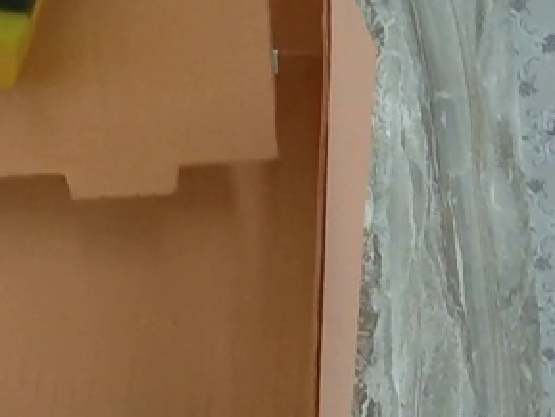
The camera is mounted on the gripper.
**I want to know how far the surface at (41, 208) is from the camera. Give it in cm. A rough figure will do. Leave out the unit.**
15

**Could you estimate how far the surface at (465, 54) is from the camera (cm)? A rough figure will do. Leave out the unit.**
40

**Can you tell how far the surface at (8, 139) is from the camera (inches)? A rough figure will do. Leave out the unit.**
4

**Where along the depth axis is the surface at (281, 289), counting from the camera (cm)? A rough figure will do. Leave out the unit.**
13

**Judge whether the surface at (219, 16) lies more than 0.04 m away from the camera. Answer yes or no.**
Yes

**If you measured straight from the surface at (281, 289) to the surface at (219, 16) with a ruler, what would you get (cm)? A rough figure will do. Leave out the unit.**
5

